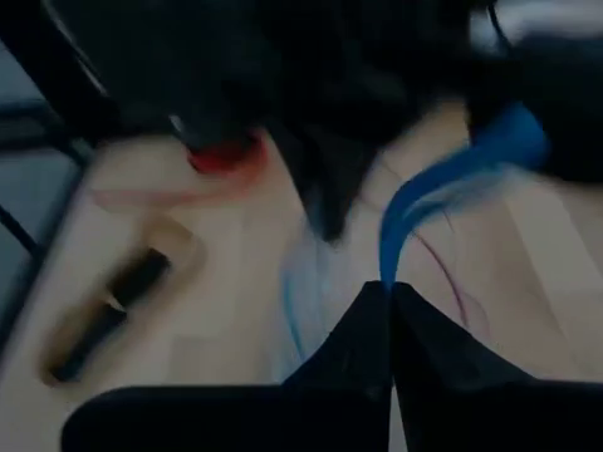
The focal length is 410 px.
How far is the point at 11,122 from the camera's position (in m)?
0.469

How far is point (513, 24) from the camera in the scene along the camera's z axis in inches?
18.30

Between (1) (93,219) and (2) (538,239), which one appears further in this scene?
(1) (93,219)

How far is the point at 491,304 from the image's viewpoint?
0.862 ft

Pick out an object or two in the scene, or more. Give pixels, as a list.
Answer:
- blue strip [395, 245]

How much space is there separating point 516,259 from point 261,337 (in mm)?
189

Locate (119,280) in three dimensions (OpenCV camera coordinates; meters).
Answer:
(-0.130, 0.040, 0.311)

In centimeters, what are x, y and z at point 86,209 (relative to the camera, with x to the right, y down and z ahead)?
(-19.4, -1.5, 39.2)

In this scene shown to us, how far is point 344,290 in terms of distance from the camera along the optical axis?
29.0 centimetres

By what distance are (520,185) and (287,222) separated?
196mm

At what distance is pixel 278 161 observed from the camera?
1.282 ft

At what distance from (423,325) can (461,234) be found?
0.250 metres

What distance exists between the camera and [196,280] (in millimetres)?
320

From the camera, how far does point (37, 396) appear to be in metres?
0.284

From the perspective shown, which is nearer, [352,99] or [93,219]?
[352,99]

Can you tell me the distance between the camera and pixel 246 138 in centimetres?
40.4

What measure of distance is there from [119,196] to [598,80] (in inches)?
15.27

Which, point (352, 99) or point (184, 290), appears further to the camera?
point (184, 290)
